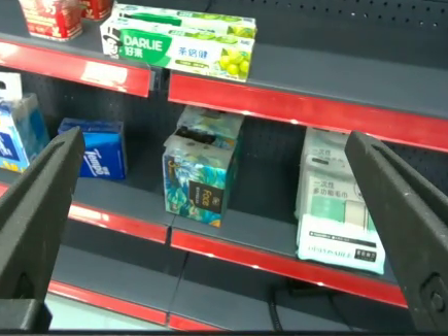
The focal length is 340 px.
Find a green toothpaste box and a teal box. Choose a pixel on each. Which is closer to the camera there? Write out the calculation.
Green toothpaste box: pixel (216, 23), depth ≈ 51.1 cm
Teal box: pixel (5, 121), depth ≈ 75.7 cm
Comparison: 51.1 < 75.7
Closer: green toothpaste box
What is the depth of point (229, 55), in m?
0.465
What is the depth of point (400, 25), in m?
0.644
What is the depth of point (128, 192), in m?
0.848
